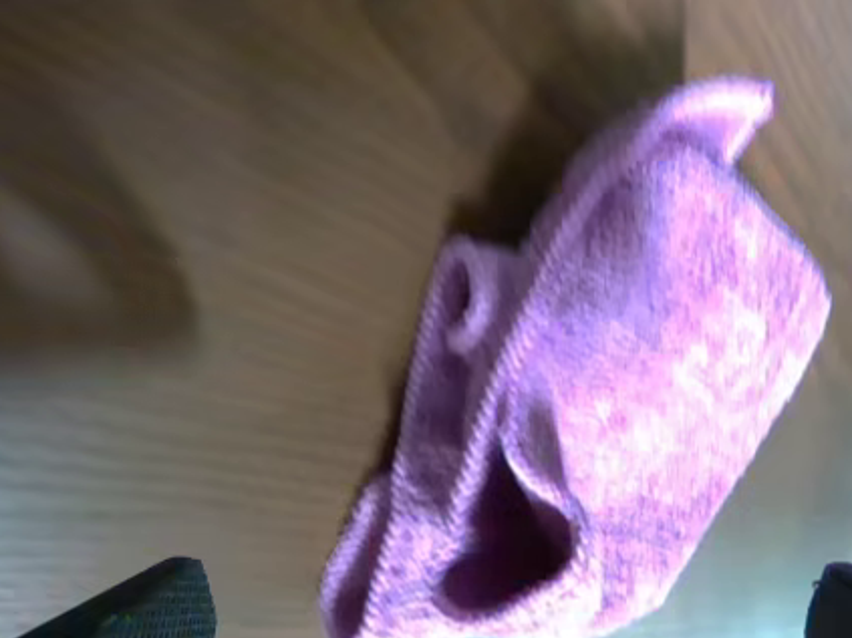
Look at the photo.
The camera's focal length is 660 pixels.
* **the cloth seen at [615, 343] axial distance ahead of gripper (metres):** 0.067
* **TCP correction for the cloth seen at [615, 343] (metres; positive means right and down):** 0.027, -0.010
